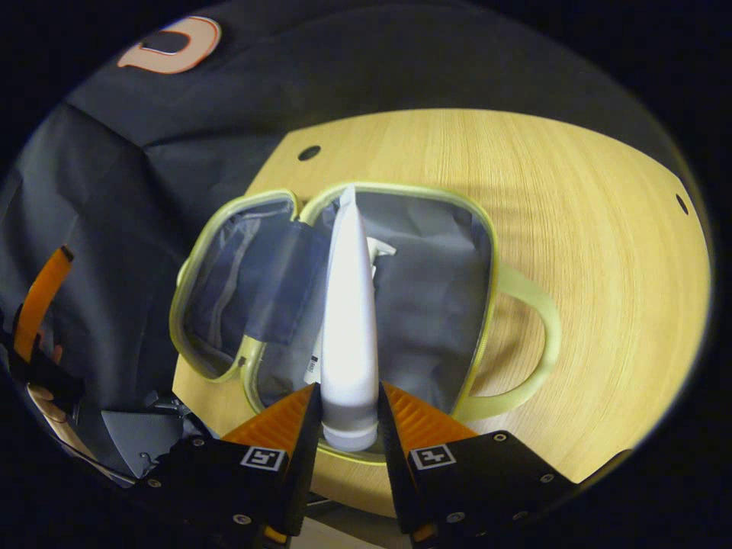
What's the distance from my viewpoint to the point at column 535, row 344, in cm? 21.7 cm
depth from camera for the point at column 281, row 155
(Unit: cm) 51.0 cm
Report the depth value at the point at column 482, row 178. (Unit: cm) 31.3 cm
